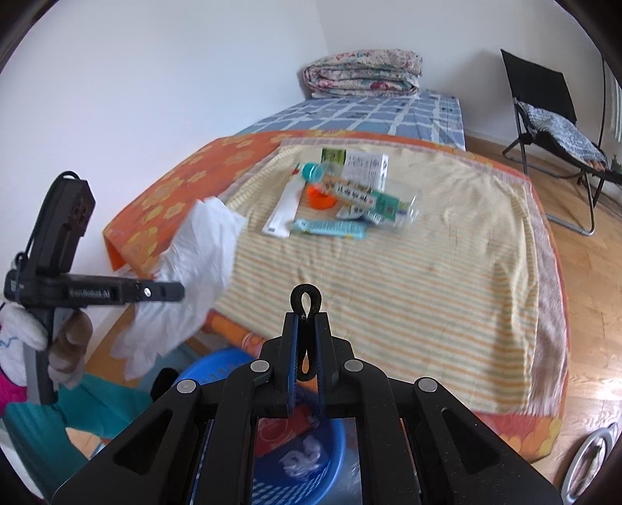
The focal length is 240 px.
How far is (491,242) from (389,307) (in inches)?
7.69

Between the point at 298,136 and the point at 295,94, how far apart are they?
895mm

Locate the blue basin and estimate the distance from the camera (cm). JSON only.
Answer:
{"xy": [334, 446], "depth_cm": 20.1}

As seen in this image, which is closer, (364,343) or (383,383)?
(383,383)

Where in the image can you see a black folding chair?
(539,85)

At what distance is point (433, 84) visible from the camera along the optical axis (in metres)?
1.207

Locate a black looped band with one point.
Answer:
(305, 299)

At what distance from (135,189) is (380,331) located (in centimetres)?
93.3

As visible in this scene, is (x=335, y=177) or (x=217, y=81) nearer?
(x=335, y=177)

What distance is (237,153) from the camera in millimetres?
695

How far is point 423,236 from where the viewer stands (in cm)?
30.1

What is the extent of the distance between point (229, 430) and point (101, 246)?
93.5 centimetres

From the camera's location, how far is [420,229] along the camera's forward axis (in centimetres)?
31.1

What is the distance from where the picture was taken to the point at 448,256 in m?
0.271

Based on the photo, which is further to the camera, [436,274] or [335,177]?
[335,177]

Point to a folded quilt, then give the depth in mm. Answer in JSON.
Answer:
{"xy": [363, 72], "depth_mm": 1077}

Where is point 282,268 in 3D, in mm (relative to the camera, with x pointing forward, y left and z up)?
(309, 31, -14)

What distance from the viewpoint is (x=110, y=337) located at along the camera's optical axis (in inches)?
26.46

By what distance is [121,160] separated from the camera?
2.046 feet

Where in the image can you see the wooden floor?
[594, 272]

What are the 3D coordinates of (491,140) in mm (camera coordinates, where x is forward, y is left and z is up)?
(1216, -1380, 877)

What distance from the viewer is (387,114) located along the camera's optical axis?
0.835m

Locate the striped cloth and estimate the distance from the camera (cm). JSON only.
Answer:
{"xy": [408, 280], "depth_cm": 26.2}
